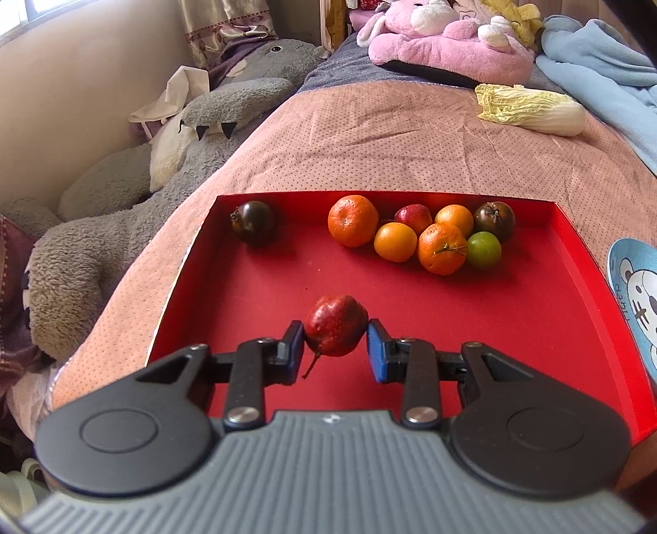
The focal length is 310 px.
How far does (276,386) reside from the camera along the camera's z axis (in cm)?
17.4

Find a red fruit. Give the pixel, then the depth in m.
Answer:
[413,215], 0.241 m

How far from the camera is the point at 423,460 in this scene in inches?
1.85

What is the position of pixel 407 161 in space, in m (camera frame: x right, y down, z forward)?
(0.088, -0.109, 0.345)

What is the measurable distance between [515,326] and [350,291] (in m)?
0.13

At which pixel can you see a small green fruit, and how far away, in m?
(485,249), 0.215 m

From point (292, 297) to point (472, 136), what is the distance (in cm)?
34.1

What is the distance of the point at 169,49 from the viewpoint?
1006 mm

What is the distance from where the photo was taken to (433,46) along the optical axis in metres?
0.49

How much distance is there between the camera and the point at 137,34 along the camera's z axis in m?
0.81

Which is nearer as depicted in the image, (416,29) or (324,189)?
(324,189)

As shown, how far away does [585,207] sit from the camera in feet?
0.94

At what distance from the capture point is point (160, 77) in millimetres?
1022

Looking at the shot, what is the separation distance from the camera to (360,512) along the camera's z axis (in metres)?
0.04

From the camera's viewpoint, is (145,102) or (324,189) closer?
(324,189)

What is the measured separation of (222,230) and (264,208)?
0.05 m

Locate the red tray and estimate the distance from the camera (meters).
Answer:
(534, 321), 0.196 meters

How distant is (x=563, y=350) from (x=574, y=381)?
0.091 ft

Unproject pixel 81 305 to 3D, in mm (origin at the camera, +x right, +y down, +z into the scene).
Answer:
(-468, 98, 417)

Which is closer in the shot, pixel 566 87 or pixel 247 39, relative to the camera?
pixel 566 87

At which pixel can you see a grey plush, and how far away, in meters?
(103, 230), 0.557 meters

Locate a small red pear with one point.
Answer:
[336, 325]
